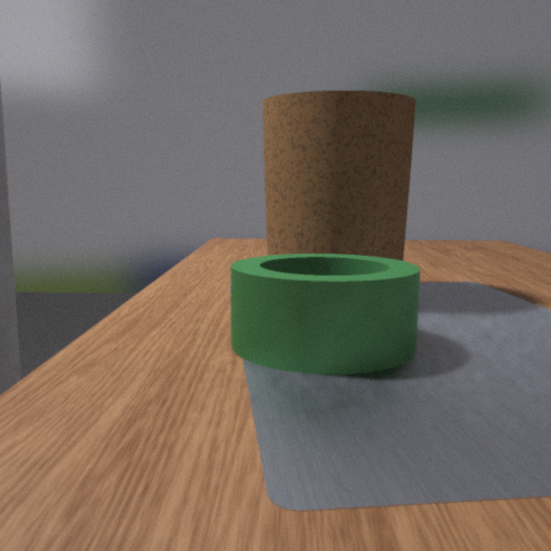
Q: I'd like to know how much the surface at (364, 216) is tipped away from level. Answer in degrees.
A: 88°
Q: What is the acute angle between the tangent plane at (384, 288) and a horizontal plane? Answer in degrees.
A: 90°
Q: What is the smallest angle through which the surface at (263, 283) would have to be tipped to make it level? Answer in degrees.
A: 90°
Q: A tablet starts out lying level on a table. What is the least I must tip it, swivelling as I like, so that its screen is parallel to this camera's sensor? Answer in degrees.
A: 81°
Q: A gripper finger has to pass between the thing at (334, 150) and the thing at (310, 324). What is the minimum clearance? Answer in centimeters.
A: 3.6 centimeters
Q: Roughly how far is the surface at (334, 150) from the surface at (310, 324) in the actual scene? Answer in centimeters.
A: 17.1 centimeters
